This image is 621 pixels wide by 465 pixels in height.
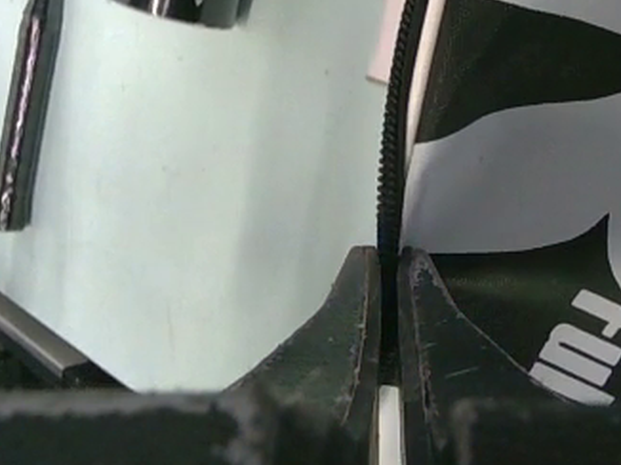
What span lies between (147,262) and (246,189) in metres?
0.11

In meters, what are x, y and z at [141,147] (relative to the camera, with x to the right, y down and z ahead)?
(-0.107, -0.055, 0.493)

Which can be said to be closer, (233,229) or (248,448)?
(248,448)

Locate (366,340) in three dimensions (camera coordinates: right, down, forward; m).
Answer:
(0.007, 0.014, 0.097)

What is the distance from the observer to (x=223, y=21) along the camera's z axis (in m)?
0.39

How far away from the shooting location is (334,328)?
10.1 cm

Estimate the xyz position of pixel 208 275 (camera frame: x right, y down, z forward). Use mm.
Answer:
(-59, 25, 458)

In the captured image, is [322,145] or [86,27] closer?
[322,145]

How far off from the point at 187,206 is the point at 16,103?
7.33 inches

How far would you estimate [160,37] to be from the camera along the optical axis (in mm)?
469

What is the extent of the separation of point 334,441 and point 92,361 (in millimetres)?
547

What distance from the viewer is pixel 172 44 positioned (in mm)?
461

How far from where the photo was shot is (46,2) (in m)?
0.54

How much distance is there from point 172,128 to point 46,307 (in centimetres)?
21.0

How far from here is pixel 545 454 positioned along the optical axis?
0.107 feet

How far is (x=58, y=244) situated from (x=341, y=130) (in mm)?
292

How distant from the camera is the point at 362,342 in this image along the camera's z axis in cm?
9.6

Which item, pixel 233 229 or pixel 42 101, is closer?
pixel 233 229

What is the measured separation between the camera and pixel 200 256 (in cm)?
46.1

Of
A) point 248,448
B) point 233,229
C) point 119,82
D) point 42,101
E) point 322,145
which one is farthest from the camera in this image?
point 42,101

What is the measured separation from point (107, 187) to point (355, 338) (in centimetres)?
45.3

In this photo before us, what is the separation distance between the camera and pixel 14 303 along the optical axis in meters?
0.64

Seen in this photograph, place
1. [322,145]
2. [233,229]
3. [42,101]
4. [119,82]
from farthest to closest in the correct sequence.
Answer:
[42,101] > [119,82] > [233,229] > [322,145]
